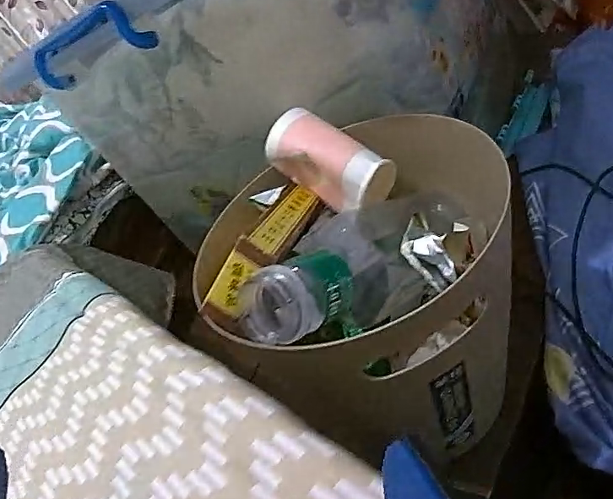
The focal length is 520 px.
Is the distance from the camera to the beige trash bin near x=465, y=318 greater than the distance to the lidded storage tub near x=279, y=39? no
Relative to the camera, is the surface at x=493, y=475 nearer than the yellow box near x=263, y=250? no
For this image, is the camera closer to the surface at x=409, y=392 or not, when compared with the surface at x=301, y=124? yes
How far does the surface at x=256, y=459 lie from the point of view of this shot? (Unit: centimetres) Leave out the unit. 19.0
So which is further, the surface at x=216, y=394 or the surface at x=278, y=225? surface at x=278, y=225
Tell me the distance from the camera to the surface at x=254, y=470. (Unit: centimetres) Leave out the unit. 18.6
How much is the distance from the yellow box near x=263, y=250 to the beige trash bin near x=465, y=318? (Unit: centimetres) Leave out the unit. 11.7
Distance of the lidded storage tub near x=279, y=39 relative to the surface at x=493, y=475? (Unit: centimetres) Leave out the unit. 37.0
